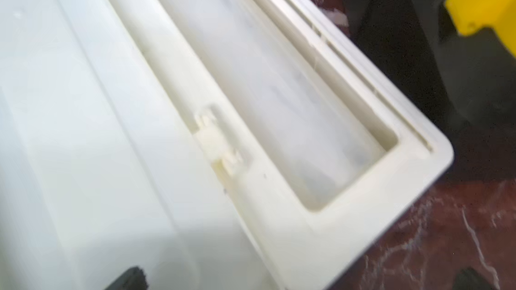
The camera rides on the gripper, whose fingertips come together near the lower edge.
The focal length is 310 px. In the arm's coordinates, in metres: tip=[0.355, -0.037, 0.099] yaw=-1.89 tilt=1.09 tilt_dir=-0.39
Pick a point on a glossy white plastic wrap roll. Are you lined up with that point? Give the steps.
Glossy white plastic wrap roll: at (322, 148)
Spot straight below the gripper: (296, 288)
Offset right in the picture ~ 0.012 m
Offset up in the picture ~ 0.053 m
Picture right, in the arm's axes = (cos(yaw), sin(yaw)) = (cos(-1.89), sin(-1.89)) = (-0.314, -0.949)
Picture up, in the arm's axes = (-sin(yaw), cos(yaw)) = (0.949, -0.314)
Move = offset right * picture right + offset up * picture up = 0.012 * (-0.314, -0.949) + 0.053 * (0.949, -0.314) = (0.047, -0.028) m
Goal = tip + move = (0.355, -0.037) + (0.047, -0.028) = (0.402, -0.065) m
Distance to move = sqrt(0.047**2 + (-0.028)**2) = 0.055 m
Lined up (within 0.02 m)? 0.055 >= 0.02, so no
